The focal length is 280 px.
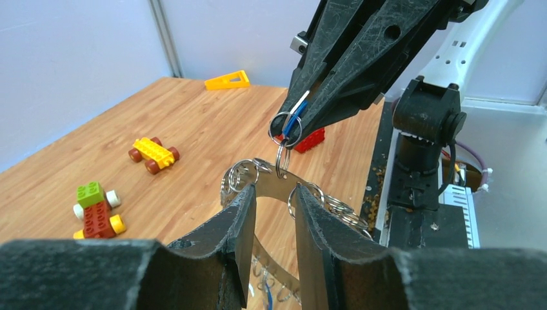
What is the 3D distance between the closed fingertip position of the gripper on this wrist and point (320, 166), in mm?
364

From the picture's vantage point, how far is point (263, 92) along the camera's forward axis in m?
0.766

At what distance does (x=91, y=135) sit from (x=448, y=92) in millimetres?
728

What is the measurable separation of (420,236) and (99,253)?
41.0 cm

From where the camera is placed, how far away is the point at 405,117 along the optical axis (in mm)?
400

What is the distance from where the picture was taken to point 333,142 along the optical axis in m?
0.560

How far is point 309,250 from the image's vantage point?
0.083 meters

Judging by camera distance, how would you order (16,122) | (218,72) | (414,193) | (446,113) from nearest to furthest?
(446,113), (414,193), (16,122), (218,72)

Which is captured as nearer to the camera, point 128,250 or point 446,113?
point 128,250

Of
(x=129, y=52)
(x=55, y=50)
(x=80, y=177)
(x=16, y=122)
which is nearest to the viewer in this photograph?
(x=80, y=177)

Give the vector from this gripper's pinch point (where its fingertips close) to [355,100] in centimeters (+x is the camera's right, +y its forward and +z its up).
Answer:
(5.4, 4.0, 5.6)

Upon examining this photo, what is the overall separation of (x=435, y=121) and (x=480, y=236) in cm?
16.4

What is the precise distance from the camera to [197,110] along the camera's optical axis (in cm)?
71.6

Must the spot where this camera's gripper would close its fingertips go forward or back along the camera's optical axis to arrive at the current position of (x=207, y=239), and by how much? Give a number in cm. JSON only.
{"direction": "back", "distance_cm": 7.2}

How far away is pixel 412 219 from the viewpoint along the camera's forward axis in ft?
1.303

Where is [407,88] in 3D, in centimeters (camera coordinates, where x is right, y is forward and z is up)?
(19.1, 40.9, 10.2)

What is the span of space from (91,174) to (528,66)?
91.9 centimetres

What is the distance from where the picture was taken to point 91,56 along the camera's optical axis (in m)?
0.702

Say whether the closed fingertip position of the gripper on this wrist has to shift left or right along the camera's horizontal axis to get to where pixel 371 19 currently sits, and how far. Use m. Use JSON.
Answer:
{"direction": "right", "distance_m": 0.050}

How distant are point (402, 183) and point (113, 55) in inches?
30.94

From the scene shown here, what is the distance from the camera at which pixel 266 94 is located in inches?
29.72

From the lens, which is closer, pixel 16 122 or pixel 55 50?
pixel 16 122

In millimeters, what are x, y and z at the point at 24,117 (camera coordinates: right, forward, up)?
(-547, 595, 86)

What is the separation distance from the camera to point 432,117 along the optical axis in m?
0.375

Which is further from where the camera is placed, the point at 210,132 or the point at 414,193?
the point at 210,132

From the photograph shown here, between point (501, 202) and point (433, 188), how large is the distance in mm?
92

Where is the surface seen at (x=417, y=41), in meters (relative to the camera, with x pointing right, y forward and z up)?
(0.083, 0.166, 0.070)
